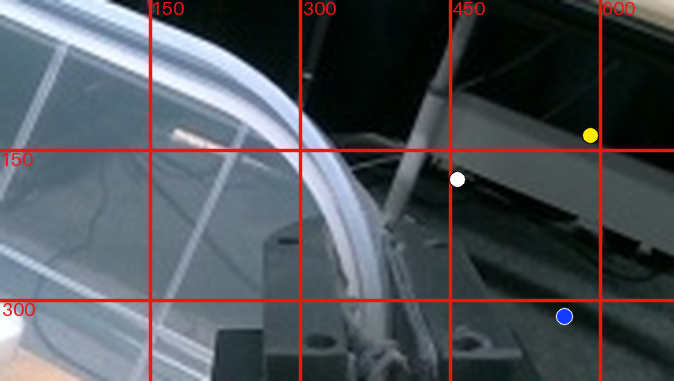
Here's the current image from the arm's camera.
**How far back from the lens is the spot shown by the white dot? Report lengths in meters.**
2.00 m

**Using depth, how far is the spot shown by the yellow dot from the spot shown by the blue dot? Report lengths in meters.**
0.40 m

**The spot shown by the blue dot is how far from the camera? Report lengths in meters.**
1.68 m

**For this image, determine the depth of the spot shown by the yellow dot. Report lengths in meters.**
1.77 m

